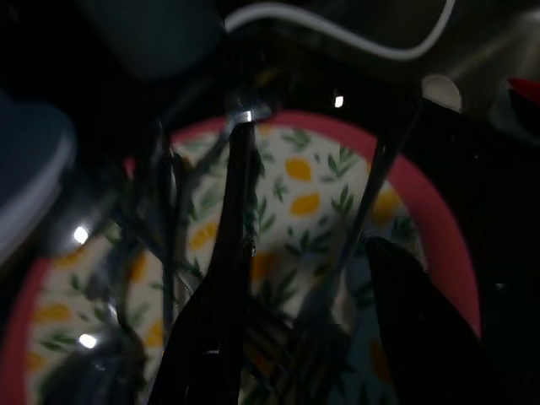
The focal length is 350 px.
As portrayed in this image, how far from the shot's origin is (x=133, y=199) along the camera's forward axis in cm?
19.2

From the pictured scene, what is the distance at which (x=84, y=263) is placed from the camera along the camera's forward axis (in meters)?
0.18

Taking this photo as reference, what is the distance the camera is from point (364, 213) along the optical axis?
0.17m

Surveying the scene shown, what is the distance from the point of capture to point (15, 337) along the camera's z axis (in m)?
0.16

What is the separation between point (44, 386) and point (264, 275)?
0.349 feet

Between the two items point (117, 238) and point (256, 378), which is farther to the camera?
point (117, 238)

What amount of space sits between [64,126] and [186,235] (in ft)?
0.53

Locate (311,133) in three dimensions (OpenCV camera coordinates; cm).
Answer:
(2.0, -3.8, 19.8)

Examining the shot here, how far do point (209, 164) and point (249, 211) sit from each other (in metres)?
0.04

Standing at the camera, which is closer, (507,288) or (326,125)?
(507,288)

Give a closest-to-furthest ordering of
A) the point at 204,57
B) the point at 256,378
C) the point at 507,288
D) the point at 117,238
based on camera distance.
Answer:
the point at 256,378 → the point at 507,288 → the point at 117,238 → the point at 204,57

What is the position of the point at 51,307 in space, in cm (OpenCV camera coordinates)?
(-11.2, 5.4, 17.0)

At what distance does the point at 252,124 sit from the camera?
210 mm

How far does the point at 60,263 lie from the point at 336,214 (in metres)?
0.15

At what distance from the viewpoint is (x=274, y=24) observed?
0.33 metres

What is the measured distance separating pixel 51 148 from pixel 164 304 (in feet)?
0.54

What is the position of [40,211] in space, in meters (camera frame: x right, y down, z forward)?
(-0.152, 0.007, 0.219)

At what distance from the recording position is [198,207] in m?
0.18

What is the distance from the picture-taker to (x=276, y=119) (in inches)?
8.23

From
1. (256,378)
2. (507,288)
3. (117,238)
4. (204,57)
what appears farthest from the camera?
(204,57)

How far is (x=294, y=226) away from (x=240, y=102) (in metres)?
0.10

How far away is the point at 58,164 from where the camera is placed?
23.7 cm
